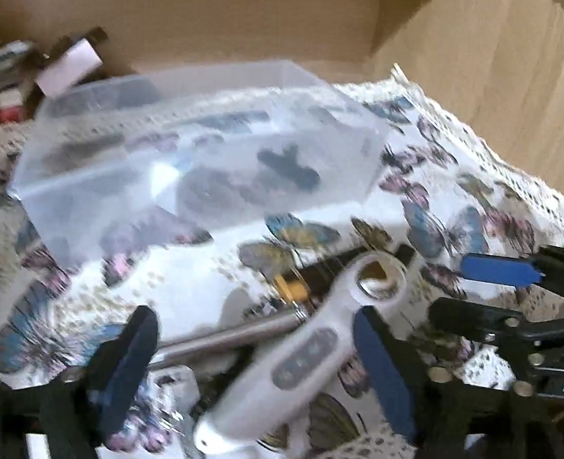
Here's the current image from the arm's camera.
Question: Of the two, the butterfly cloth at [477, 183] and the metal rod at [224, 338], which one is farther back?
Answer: The butterfly cloth is further.

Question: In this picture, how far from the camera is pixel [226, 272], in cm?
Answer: Its depth is about 20.0 centimetres.

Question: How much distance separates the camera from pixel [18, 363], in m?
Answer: Around 0.125 metres.

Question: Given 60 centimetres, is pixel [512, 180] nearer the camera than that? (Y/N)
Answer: Y

